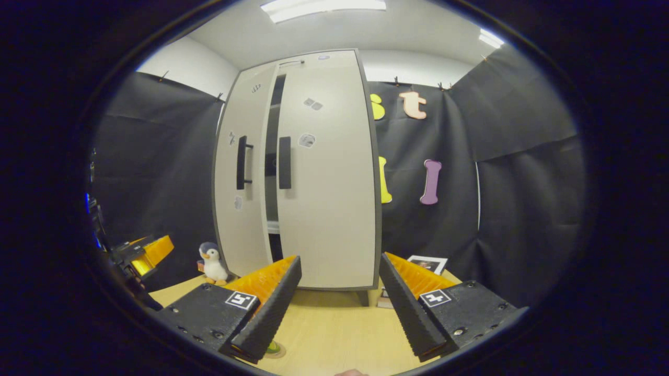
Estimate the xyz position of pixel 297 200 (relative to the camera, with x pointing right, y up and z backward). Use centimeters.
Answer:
(-9.6, -2.5, -41.4)

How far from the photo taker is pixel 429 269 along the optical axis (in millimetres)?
484

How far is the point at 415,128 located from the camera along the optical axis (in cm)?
85.6

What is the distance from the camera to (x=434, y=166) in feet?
2.766

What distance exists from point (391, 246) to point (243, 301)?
39.49 inches

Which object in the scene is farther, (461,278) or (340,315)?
(461,278)

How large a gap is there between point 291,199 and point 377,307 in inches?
19.67

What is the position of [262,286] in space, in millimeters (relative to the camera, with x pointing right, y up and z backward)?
(-50, -73, -88)

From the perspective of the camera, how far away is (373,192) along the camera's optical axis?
0.406 m

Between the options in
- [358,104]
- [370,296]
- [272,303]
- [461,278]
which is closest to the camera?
[272,303]

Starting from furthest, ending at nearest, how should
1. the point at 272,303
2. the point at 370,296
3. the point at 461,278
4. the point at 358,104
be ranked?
the point at 461,278 > the point at 370,296 > the point at 358,104 > the point at 272,303

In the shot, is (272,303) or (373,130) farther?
(373,130)

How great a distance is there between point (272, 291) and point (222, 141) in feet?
1.891

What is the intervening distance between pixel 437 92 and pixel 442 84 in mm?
140

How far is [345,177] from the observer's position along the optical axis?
1.331 feet

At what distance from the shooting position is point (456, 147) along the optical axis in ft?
2.639

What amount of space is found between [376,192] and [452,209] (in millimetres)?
776

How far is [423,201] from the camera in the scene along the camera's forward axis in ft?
2.886

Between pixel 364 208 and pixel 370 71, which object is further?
pixel 370 71

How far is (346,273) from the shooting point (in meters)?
0.409

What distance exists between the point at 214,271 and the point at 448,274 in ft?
3.535

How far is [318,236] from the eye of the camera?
0.412 m

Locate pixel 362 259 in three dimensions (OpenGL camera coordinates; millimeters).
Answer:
(74, -204, -407)
